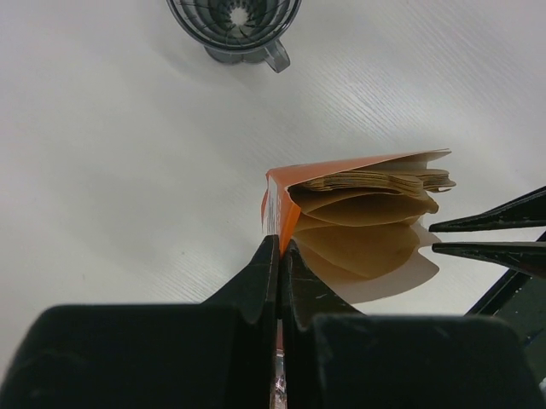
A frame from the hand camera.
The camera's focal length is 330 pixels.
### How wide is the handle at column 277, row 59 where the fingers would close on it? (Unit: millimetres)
17 mm

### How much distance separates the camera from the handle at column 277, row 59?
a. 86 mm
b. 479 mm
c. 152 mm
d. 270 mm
d. 270 mm

